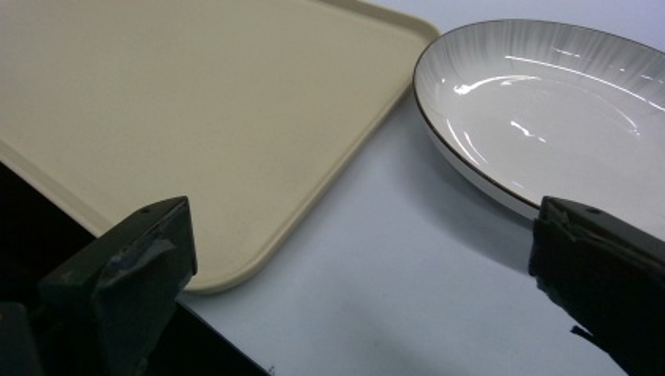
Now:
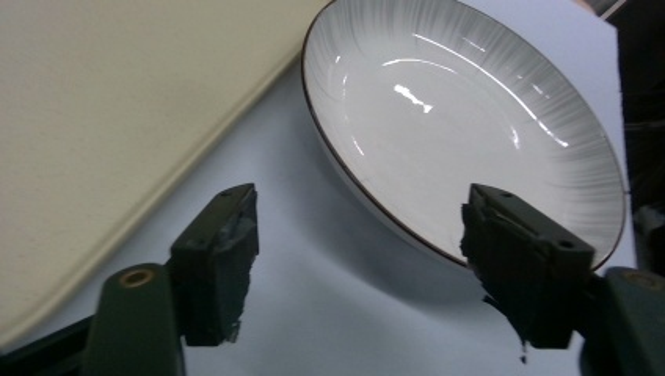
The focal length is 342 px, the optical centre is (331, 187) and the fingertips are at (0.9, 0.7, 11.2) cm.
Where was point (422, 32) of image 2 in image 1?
[516, 53]
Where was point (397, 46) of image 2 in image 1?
[493, 69]
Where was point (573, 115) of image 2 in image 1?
out of view
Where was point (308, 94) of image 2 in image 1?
[424, 112]
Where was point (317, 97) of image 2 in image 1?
[431, 115]
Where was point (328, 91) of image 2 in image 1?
[438, 111]
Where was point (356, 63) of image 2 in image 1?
[458, 88]
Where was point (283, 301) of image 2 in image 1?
[417, 272]
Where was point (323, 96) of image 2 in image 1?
[435, 115]
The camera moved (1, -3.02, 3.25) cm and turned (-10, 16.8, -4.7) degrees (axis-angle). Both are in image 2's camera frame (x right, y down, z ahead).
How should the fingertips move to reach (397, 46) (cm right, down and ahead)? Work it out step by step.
Same point in image 1: (493, 69)
Lens distortion: small
Without the rotation = (493, 69) rotated by (10, -16.8, 4.7) degrees = (400, 22)
Disparity in y = 22 − 46 = -24 px
Pixels from centre = 22 − 187 = -165 px
Depth = (focal length × move down − pixels from centre × move ahead) ÷ disparity = (342 × (-3.02) − (-165) × 3.25) ÷ (-24) = (-1032.84 − (-536.25)) ÷ (-24) = -496.59 ÷ (-24) = 20.7 cm
Right of the camera = (x − centre x) × depth ÷ focal length = (397 − 331) × 20.7 ÷ 342 = 4.0 cm
Down from the camera = (y − centre y) × depth ÷ focal length = (46 − 187) × 20.7 ÷ 342 = -8.5 cm
Offset = (right, down, depth) − fingertips = (4.0, -8.5, 20.7) − (0.9, 0.7, 11.2) = (3.1, -9.2, 9.5) cm
Between the fingers? no
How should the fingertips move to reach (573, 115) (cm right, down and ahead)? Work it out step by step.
Same point in image 1: out of view, so can't triangulate
Depth by eye ≈ 21.1 cm
Right of the camera ≈ 15.1 cm
Down from the camera ≈ -4.5 cm
Offset = (right, down, depth) − fingertips = (15.1, -4.5, 21.1) − (0.9, 0.7, 11.2) = (14.2, -5.2, 9.9) cm
Between the fingers? no
